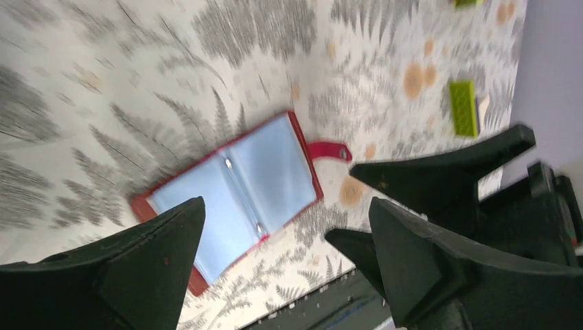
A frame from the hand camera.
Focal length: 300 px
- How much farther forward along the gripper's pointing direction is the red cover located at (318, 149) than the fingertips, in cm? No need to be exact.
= 13
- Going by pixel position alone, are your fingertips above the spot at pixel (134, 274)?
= yes
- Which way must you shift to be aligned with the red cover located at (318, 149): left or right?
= right
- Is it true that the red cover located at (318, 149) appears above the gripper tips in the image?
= yes
